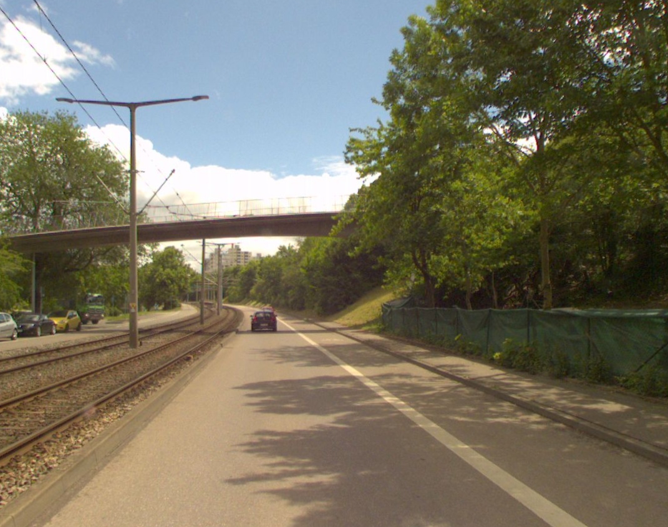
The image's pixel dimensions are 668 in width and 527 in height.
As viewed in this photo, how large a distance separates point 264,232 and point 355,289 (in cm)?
1886

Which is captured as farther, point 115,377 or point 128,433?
point 115,377

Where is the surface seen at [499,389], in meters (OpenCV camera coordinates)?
(2.86, 2.23, 10.94)

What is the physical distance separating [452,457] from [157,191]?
20.8m

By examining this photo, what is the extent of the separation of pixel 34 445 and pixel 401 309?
21.6 metres

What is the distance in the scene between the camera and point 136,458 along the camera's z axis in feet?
20.2

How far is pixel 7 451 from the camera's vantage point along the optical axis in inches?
266

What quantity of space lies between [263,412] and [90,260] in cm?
4686

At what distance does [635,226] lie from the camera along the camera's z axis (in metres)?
30.9

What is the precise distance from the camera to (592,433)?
753 cm

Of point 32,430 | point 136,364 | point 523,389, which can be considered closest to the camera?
point 32,430

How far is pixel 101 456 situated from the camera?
19.7 feet

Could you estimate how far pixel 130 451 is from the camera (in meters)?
6.53

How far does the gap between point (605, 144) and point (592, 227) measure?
68.2 feet

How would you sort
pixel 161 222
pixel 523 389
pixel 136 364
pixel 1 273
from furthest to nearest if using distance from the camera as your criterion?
1. pixel 161 222
2. pixel 1 273
3. pixel 136 364
4. pixel 523 389

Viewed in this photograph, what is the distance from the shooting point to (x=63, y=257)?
47.6 metres

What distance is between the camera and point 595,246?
32475 millimetres

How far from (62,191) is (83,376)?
36609mm

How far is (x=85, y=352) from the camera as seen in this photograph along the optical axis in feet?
74.8

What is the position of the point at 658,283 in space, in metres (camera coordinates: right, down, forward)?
(15.02, 1.05, 30.10)

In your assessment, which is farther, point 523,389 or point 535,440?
point 523,389

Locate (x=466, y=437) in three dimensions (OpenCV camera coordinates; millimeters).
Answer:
(1561, 2091, 7379)

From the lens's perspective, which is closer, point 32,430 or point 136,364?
point 32,430
